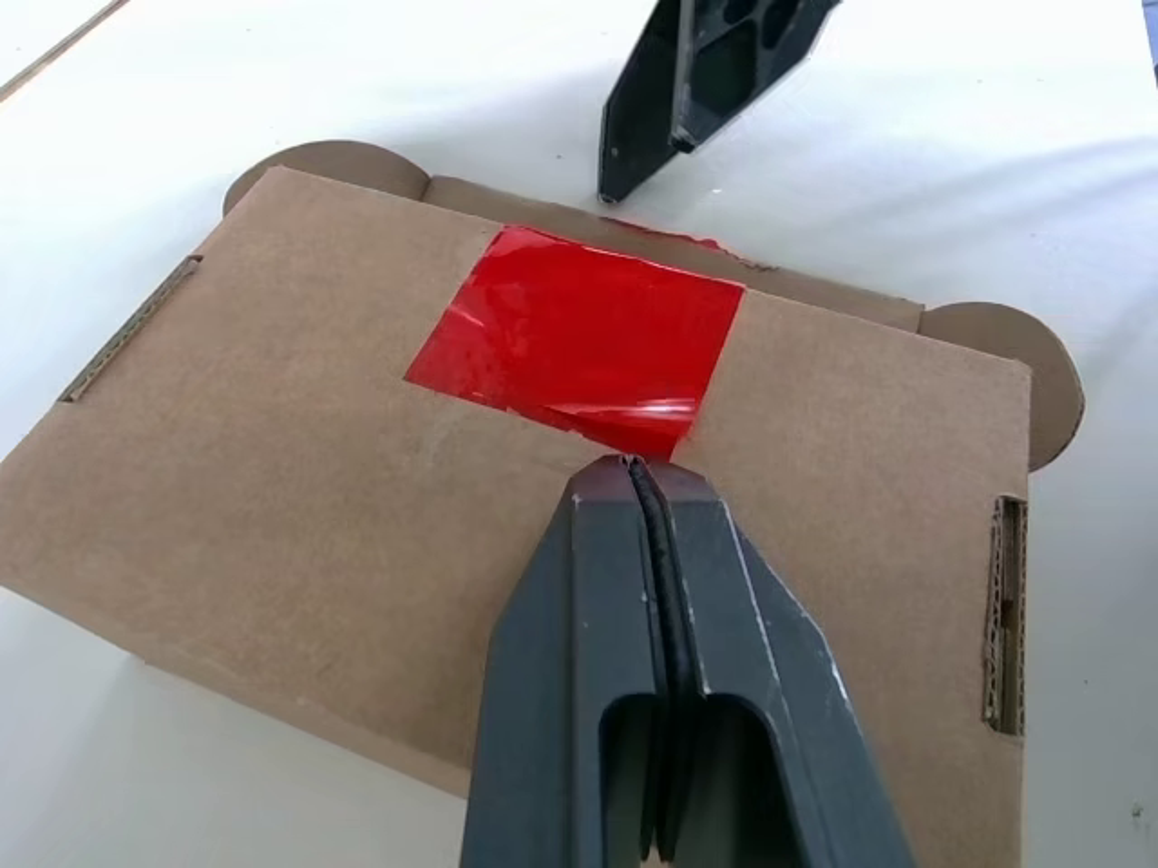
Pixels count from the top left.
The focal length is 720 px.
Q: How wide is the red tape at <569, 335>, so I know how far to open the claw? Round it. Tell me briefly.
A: The red tape at <569, 335> has a width of 5 centimeters.
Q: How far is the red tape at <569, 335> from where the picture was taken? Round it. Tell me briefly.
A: In camera coordinates, the red tape at <569, 335> has a depth of 12 centimeters.
